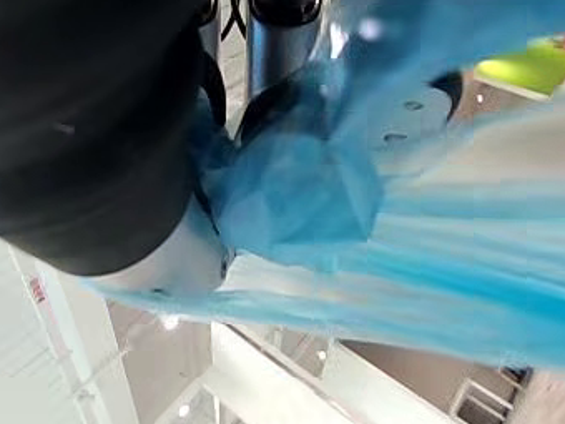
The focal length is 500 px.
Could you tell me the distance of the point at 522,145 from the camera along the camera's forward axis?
0.350 ft

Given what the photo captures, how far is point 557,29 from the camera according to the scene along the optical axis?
0.226 ft

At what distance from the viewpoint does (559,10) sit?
0.218 ft

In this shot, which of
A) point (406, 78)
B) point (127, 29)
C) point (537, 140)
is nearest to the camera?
point (127, 29)

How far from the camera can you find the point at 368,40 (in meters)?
0.07

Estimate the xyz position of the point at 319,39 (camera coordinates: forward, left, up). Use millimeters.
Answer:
(115, -9, 41)

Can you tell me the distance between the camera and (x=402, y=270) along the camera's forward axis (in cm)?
10.6

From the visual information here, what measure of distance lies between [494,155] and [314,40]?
0.05m

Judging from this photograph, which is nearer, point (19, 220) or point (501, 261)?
point (19, 220)

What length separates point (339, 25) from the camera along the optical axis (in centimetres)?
7.9

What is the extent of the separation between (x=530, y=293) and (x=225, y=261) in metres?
0.07

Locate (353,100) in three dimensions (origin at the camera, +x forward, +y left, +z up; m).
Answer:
(0.096, -0.013, 0.021)

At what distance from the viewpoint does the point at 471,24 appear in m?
0.07

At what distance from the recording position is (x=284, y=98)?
105mm

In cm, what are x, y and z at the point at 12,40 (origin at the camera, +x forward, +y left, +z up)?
(4.5, 2.6, 1.6)

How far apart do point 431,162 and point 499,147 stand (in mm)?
16

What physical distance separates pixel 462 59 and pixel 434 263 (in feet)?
0.15

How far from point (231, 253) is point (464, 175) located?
0.05m

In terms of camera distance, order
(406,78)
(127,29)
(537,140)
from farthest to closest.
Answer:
1. (537,140)
2. (406,78)
3. (127,29)

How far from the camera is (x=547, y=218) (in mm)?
111

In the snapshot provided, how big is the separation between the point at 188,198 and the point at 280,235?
0.073ft

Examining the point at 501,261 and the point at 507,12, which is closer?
the point at 507,12

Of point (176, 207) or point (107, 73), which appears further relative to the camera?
point (176, 207)
